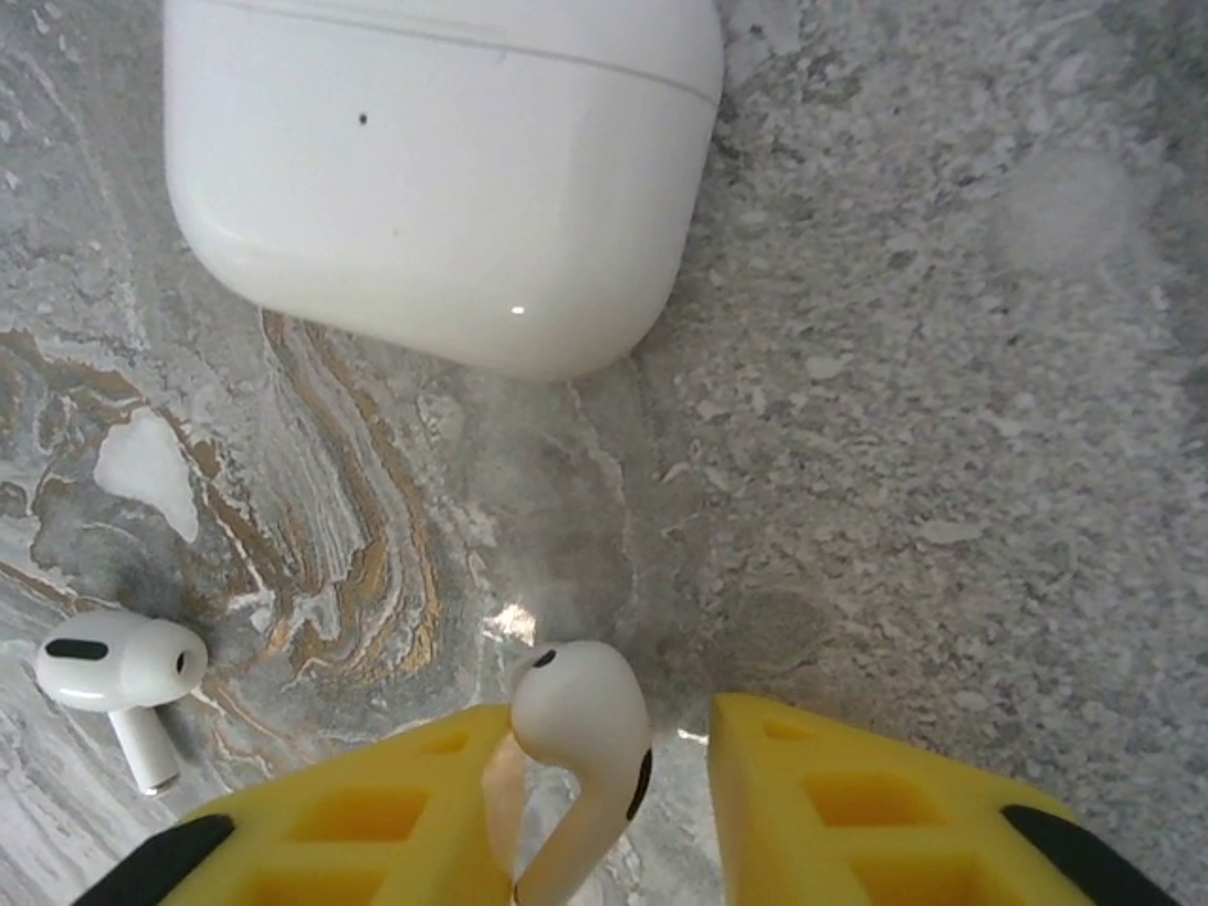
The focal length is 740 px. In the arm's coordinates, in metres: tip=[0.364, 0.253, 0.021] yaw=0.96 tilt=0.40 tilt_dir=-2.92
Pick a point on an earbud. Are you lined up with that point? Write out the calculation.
Earbud: pixel (578, 710)
Spot straight below the gripper: (614, 732)
Error right in the image ≈ 0.000 m
Error up in the image ≈ 0.009 m
Image right, in the arm's axes = (cos(yaw), sin(yaw)) = (cos(0.96), sin(0.96)) = (0.574, 0.819)
Image up, in the arm's axes = (-sin(yaw), cos(yaw)) = (-0.819, 0.574)
Move = error right × image right + error up × image up = 0.000 × (0.574, 0.819) + 0.009 × (-0.819, 0.574) = (-0.007, 0.005) m
New position = tip + move = (0.364, 0.253) + (-0.007, 0.005) = (0.357, 0.258) m
Length of the move = √((-0.007)² + 0.005²) = 0.009 m
Lined up (within 0.02 m)? 0.009 < 0.02, so yes
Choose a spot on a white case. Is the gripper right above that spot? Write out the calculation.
White case: pixel (435, 172)
Spot straight below the gripper: (614, 732)
Error right in the image ≈ -0.010 m
Error up in the image ≈ 0.065 m
Image right, in the arm's axes = (cos(yaw), sin(yaw)) = (cos(0.96), sin(0.96)) = (0.574, 0.819)
Image up, in the arm's axes = (-sin(yaw), cos(yaw)) = (-0.819, 0.574)
Move = error right × image right + error up × image up = -0.010 × (0.574, 0.819) + 0.065 × (-0.819, 0.574) = (-0.059, 0.029) m
New position = tip + move = (0.364, 0.253) + (-0.059, 0.029) = (0.305, 0.282) m
Length of the move = √((-0.059)² + 0.029²) = 0.066 m
Lined up (within 0.02 m)? 0.066 ≥ 0.02, so no
